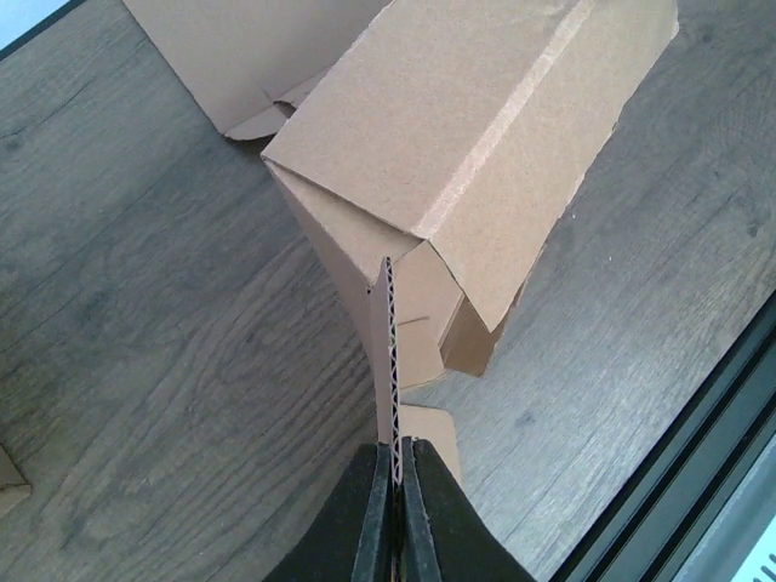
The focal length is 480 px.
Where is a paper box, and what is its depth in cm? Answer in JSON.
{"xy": [440, 148], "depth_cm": 14.5}
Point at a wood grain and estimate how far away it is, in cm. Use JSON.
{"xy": [187, 403], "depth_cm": 38.9}
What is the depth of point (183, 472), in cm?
37.5
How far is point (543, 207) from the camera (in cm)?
17.8
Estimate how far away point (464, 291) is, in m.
0.158
